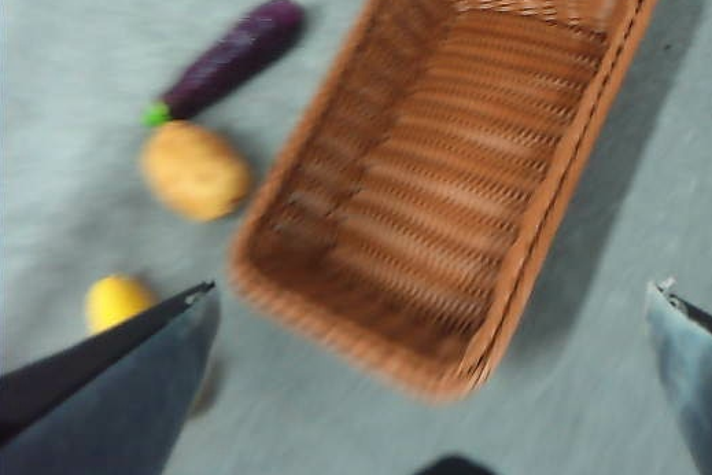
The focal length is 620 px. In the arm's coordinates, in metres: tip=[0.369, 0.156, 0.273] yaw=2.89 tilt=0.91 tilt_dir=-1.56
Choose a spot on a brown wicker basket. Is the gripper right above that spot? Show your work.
Brown wicker basket: pixel (410, 205)
Going straight down, the gripper lands at: (586, 429)
Error right in the picture ≈ -0.102 m
Error up in the picture ≈ 0.144 m
Picture right, in the arm's axes = (cos(yaw), sin(yaw)) = (cos(2.89), sin(2.89)) = (-0.969, 0.249)
Picture up, in the arm's axes = (-sin(yaw), cos(yaw)) = (-0.249, -0.969)
Move = error right * picture right + error up * picture up = -0.102 * (-0.969, 0.249) + 0.144 * (-0.249, -0.969) = (0.063, -0.165) m
Goal = tip + move = (0.369, 0.156) + (0.063, -0.165) = (0.432, -0.009) m
Distance to move = sqrt(0.063^2 + (-0.165)^2) = 0.177 m
Lined up (within 0.02 m)? 0.177 >= 0.02, so no
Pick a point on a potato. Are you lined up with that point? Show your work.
Potato: pixel (194, 170)
Going straight down, the gripper lands at: (586, 429)
Error right in the picture ≈ -0.256 m
Error up in the picture ≈ 0.176 m
Picture right, in the arm's axes = (cos(yaw), sin(yaw)) = (cos(2.89), sin(2.89)) = (-0.969, 0.249)
Picture up, in the arm's axes = (-sin(yaw), cos(yaw)) = (-0.249, -0.969)
Move = error right * picture right + error up * picture up = -0.256 * (-0.969, 0.249) + 0.176 * (-0.249, -0.969) = (0.204, -0.234) m
Goal = tip + move = (0.369, 0.156) + (0.204, -0.234) = (0.573, -0.078) m
Distance to move = sqrt(0.204^2 + (-0.234)^2) = 0.310 m
Lined up (within 0.02 m)? 0.310 >= 0.02, so no
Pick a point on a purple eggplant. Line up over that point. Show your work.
Purple eggplant: pixel (258, 40)
Going straight down, the gripper lands at: (586, 429)
Error right in the picture ≈ -0.230 m
Error up in the picture ≈ 0.299 m
Picture right, in the arm's axes = (cos(yaw), sin(yaw)) = (cos(2.89), sin(2.89)) = (-0.969, 0.249)
Picture up, in the arm's axes = (-sin(yaw), cos(yaw)) = (-0.249, -0.969)
Move = error right * picture right + error up * picture up = -0.230 * (-0.969, 0.249) + 0.299 * (-0.249, -0.969) = (0.148, -0.347) m
Goal = tip + move = (0.369, 0.156) + (0.148, -0.347) = (0.517, -0.191) m
Distance to move = sqrt(0.148^2 + (-0.347)^2) = 0.377 m
Lined up already (within 0.02 m)? 0.377 >= 0.02, so no
